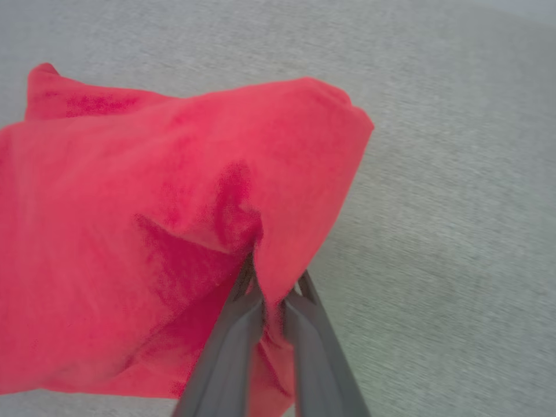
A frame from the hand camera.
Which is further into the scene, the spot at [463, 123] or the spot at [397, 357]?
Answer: It's the spot at [463, 123].
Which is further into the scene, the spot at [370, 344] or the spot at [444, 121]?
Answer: It's the spot at [444, 121].
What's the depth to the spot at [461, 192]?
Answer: Maybe 16.6 cm.
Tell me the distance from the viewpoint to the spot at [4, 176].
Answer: Approximately 14.6 cm.
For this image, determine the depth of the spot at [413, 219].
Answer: It's about 16.1 cm away.
